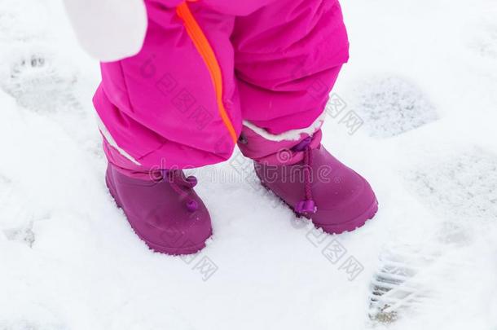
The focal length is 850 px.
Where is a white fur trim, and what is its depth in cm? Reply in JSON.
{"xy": [288, 133], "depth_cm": 92.6}
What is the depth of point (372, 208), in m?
1.007
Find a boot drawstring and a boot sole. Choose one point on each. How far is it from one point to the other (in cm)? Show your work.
Boot drawstring: pixel (307, 169), depth ≈ 97.9 cm
Boot sole: pixel (337, 226), depth ≈ 99.9 cm
Offset in the image plane ≈ 7.7 cm
Depth offset = 99.9 − 97.9 = 2.0 cm
Straight-line distance = √(offset in the image plane² + depth offset²) = √(7.7² + 2.0²) = 8.0 cm
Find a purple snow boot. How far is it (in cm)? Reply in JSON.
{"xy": [322, 189], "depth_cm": 99.6}
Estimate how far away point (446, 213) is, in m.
1.020
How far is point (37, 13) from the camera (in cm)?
120.0
